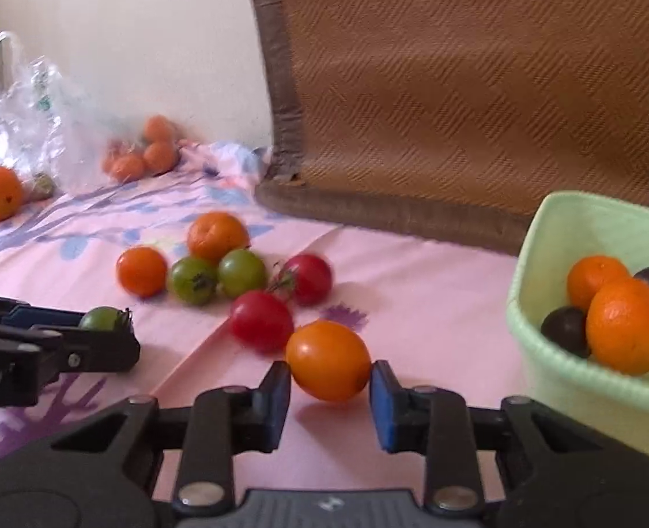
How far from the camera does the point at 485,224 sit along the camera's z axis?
11.78 inches

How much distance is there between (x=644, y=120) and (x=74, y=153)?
55.2cm

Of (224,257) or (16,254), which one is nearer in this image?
(224,257)

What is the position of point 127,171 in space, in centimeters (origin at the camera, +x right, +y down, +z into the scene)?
(-22.6, -10.6, 44.8)

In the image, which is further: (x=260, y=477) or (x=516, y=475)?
(x=260, y=477)

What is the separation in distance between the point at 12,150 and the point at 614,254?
2.046 ft

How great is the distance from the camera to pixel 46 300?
9.72 inches

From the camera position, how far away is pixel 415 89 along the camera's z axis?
1.110 feet

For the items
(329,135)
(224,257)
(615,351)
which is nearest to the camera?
(615,351)

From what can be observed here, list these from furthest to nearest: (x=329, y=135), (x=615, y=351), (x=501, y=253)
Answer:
(x=329, y=135) → (x=501, y=253) → (x=615, y=351)

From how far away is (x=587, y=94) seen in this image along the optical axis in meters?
0.270

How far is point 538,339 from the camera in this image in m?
0.119

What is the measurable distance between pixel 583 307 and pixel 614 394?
0.352 ft

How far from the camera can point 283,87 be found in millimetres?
402

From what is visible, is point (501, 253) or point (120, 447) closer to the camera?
point (120, 447)

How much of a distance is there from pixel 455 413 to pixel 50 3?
0.746m

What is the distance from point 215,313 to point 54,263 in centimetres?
16.3

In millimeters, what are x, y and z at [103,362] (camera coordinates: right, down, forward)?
(-92, 41, 159)

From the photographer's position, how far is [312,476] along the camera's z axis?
0.465 ft

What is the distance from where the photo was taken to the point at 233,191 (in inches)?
16.01

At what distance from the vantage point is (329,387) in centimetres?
14.2

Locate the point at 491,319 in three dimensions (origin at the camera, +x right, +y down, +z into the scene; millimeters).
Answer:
(89, 29, 215)

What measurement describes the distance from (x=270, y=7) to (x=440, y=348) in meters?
0.350
